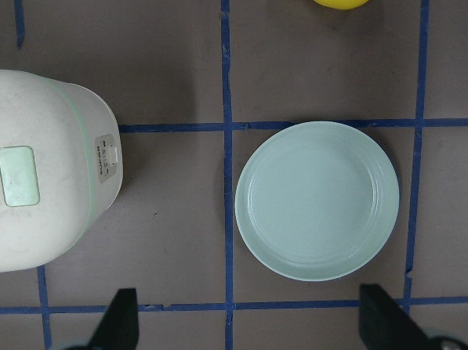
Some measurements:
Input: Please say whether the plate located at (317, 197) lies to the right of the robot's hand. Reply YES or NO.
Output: YES
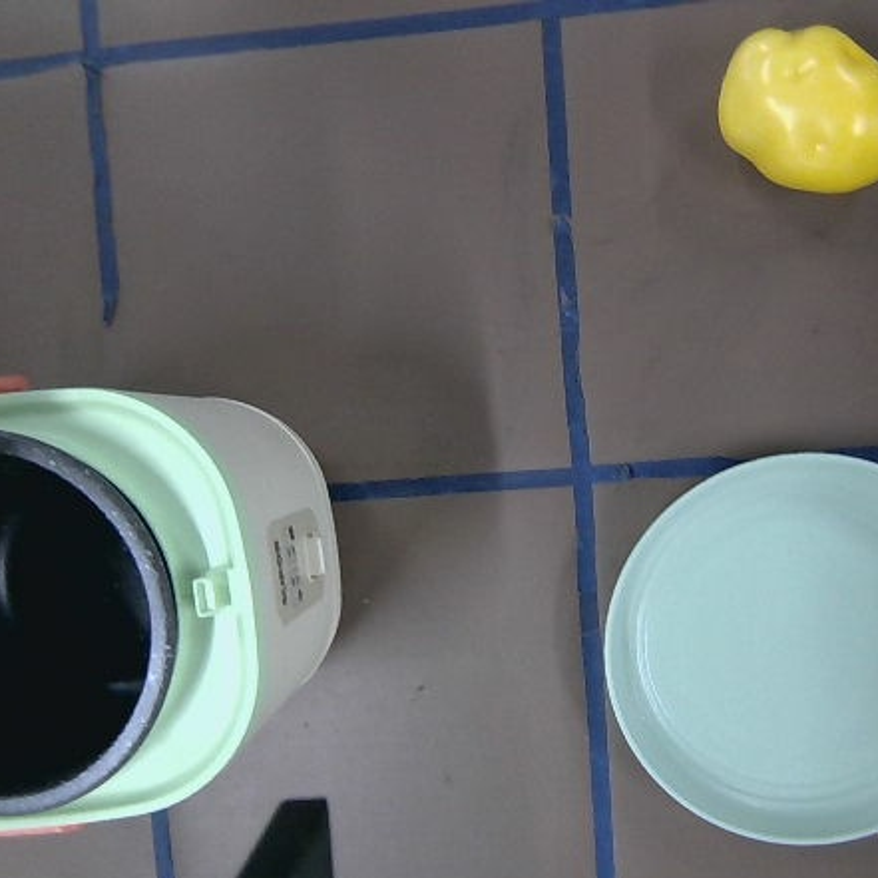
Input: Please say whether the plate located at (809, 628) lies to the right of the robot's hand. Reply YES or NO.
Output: YES
